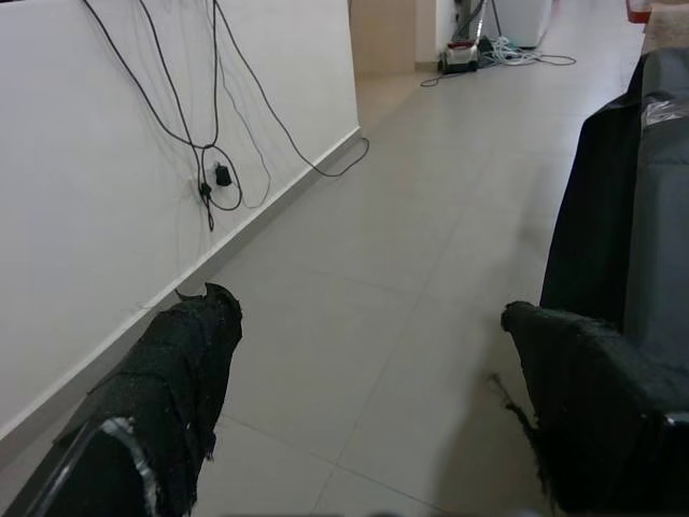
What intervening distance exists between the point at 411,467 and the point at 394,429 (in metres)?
0.084

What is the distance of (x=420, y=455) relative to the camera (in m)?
0.872

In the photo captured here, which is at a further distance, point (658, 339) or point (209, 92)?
point (209, 92)

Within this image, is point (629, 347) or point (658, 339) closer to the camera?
point (629, 347)

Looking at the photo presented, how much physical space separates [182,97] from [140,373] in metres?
1.222

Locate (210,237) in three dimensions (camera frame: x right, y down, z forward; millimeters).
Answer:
(-424, -64, 1339)

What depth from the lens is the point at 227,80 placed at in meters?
1.264

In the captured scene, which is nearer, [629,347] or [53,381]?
[629,347]

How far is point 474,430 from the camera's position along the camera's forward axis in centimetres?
88.9

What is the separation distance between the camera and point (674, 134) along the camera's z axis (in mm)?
361

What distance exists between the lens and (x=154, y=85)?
1060 millimetres

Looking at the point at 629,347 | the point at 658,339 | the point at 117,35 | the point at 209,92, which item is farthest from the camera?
the point at 209,92

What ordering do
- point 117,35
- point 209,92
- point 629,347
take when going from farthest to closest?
point 209,92
point 117,35
point 629,347

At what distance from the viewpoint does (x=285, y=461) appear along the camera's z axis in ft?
2.932

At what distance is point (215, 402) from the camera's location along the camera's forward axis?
8.7 cm

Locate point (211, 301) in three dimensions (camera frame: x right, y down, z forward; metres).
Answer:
(-0.030, 0.009, 0.094)

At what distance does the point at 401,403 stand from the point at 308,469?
0.235 metres

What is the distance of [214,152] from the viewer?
50.26 inches

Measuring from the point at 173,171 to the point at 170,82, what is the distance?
22.3 cm

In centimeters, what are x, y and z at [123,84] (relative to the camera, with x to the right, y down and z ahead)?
(-51.2, -39.3, 98.9)

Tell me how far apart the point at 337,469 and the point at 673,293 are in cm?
78.4

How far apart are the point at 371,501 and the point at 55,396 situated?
2.458 feet

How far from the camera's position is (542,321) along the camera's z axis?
9.2 centimetres
